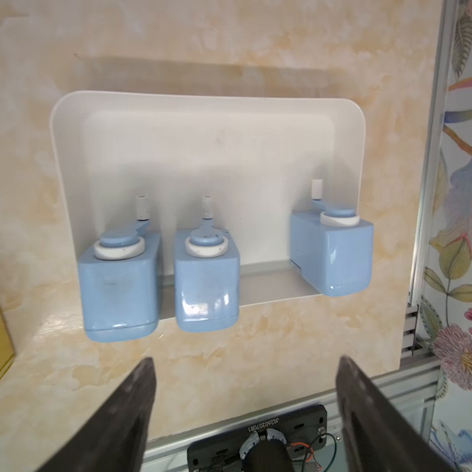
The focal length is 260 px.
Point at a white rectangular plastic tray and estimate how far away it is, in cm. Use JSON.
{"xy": [172, 148], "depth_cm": 25.2}
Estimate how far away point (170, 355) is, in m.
0.304
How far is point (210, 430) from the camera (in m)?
0.341
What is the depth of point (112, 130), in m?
0.236
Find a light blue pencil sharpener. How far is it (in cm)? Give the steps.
Position in the image: (329, 235)
Edges: (303, 277), (357, 214)
Span in the image = sqrt((357 - 303)^2 + (277 - 214)^2) = 83 px
True span: about 7.8 cm
Distance = focal length * true span / span in the image = 260 * 7.8 / 83 = 24.4 cm
